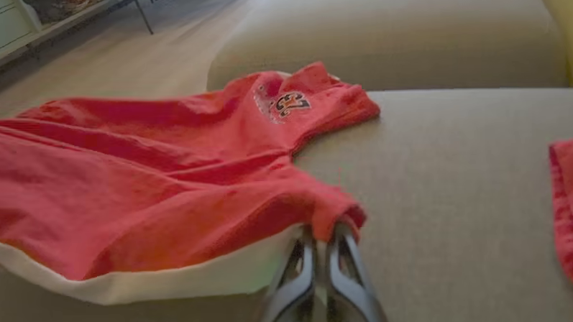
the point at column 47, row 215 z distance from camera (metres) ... 0.192
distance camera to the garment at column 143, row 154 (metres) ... 0.269
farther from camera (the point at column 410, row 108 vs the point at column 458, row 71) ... point at column 458, row 71
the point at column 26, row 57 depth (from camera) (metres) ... 2.428
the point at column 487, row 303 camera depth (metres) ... 0.152
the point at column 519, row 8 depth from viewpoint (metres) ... 0.518
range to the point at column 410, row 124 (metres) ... 0.283
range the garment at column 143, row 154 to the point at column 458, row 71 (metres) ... 0.434
